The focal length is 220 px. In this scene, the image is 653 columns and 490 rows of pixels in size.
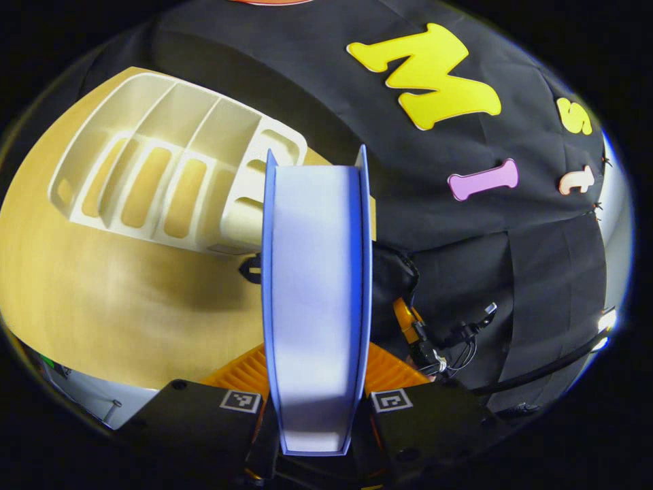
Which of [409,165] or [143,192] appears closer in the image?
[143,192]

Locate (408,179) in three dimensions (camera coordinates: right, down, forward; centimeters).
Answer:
(28.8, -25.9, 68.5)

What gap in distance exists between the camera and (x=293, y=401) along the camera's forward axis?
0.082m

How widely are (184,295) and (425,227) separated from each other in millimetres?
863

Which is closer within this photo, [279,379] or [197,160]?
[279,379]

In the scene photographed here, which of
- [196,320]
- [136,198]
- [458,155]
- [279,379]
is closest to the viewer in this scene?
[279,379]

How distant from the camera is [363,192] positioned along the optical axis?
0.092 metres

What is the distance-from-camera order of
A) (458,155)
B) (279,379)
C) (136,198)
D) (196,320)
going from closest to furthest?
(279,379) → (136,198) → (196,320) → (458,155)

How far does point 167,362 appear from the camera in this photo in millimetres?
265

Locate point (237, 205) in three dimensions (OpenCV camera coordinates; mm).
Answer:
(-127, -65, 284)

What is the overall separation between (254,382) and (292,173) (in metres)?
0.117

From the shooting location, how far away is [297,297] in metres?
0.088

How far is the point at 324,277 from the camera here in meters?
0.089

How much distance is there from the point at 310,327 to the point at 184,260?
0.356 m

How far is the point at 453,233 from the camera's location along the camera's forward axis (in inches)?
31.89

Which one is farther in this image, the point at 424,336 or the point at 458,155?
the point at 458,155

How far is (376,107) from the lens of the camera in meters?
0.422

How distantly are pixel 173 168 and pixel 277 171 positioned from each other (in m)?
0.384

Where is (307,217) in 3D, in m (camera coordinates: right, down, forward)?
(-0.008, -0.014, 0.092)

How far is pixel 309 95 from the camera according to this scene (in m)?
0.399

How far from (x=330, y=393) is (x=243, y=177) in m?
0.299

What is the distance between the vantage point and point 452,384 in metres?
0.063

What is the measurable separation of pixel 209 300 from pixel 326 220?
37.5cm
